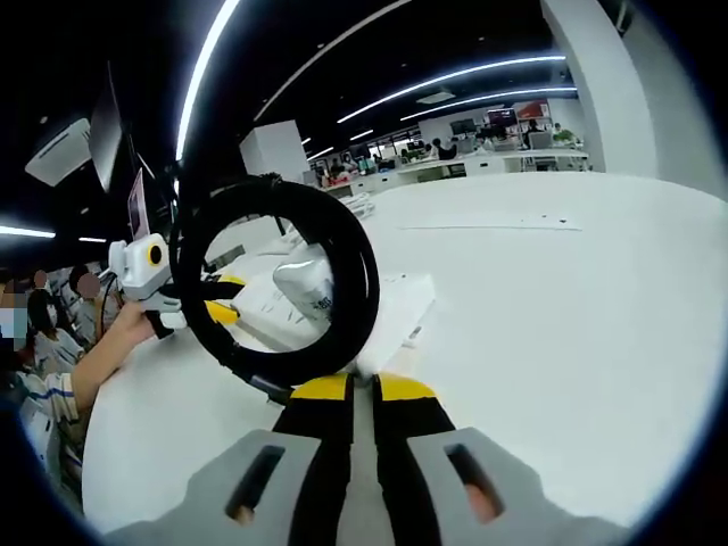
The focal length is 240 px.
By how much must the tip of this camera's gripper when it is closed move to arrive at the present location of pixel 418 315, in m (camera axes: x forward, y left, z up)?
(0.031, -0.026, 0.026)

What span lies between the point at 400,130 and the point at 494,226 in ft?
19.146

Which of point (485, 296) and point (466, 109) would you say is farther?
point (466, 109)

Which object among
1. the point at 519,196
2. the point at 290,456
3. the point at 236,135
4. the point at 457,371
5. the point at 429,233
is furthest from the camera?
the point at 236,135

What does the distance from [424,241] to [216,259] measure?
1936 mm

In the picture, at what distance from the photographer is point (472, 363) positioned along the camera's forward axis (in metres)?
0.117

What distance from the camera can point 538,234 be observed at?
0.221 metres

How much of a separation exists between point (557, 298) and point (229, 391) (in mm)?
252

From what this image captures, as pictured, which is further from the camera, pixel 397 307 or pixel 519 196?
pixel 519 196

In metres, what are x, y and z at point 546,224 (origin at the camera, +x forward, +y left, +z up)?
(0.238, -0.235, 0.061)

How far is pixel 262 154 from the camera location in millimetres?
4446

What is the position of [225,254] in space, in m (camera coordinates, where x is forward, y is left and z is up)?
(1.798, 1.163, 0.153)

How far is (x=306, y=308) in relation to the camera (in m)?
0.114

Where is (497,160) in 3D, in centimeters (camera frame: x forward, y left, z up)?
(173.1, -119.5, 99.1)

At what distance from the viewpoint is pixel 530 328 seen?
12.0cm

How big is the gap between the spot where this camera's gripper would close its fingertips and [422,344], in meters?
0.033

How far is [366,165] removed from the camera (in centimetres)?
471.2

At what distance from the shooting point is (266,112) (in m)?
3.825

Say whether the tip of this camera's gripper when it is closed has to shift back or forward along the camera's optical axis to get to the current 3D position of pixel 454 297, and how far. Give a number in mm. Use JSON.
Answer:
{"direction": "forward", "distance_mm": 50}

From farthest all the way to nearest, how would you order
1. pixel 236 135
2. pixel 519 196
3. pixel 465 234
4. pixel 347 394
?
pixel 236 135 → pixel 519 196 → pixel 465 234 → pixel 347 394

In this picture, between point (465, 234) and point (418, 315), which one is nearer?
point (418, 315)

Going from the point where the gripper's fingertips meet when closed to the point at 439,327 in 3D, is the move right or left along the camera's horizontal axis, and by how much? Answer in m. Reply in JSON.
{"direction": "right", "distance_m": 0.040}

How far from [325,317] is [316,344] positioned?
14mm

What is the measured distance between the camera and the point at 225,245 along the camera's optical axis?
1797 millimetres

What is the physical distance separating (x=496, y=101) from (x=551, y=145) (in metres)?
2.290

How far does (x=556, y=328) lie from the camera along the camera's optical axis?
110mm

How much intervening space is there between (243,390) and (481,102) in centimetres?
613.0
